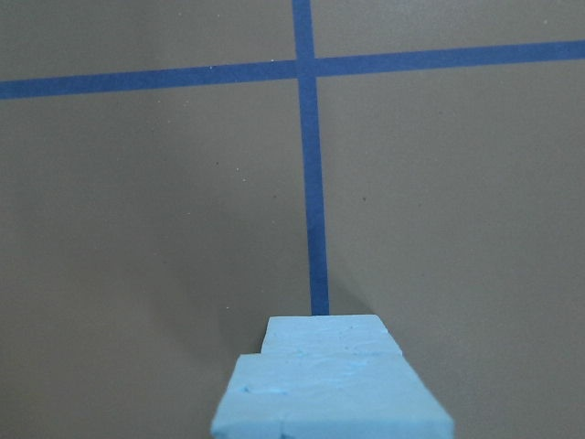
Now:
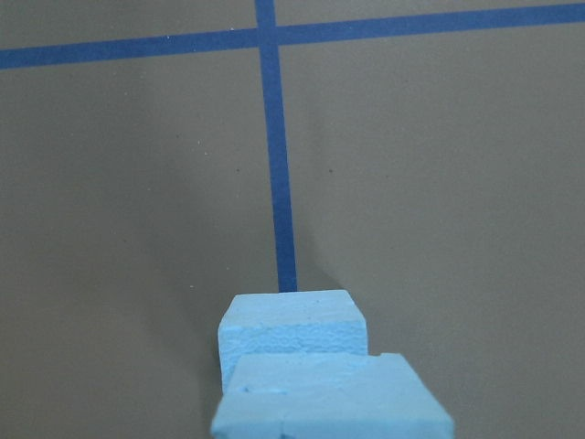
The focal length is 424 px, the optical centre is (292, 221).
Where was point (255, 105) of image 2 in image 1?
[293, 134]
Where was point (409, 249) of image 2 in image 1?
[440, 276]
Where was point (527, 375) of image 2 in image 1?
[554, 403]
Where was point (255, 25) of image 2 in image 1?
[294, 56]
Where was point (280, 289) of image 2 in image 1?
[312, 312]
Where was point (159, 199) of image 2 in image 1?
[198, 223]
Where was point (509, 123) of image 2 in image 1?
[541, 155]
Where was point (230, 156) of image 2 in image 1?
[268, 183]
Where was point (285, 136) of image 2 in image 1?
[321, 164]
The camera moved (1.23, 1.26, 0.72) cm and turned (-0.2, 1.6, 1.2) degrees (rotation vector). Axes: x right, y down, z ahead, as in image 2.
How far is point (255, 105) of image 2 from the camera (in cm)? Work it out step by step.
Match in image 1: (293, 134)
Lens distortion: small
Without the rotation = (293, 134) rotated by (0.2, -1.6, -1.2) degrees = (279, 133)
Parallax in y = 133 - 105 = 28 px
Pixels from centre = 133 - 221 = -88 px
Depth = (focal length * move down - pixels from centre * move ahead) / parallax = (424 * 1.26 - (-88) * 0.72) / 28 = (534.24 - (-63.36)) / 28 = 597.6 / 28 = 21.3 cm
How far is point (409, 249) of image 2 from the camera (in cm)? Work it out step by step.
Match in image 1: (440, 276)
Lens distortion: small
Without the rotation = (440, 276) rotated by (0.2, -1.6, -1.2) degrees = (428, 271)
Parallax in y = 271 - 249 = 22 px
Pixels from centre = 271 - 221 = 50 px
Depth = (focal length * move down - pixels from centre * move ahead) / parallax = (424 * 1.26 - 50 * 0.72) / 22 = (534.24 - 36) / 22 = 498.24 / 22 = 22.6 cm
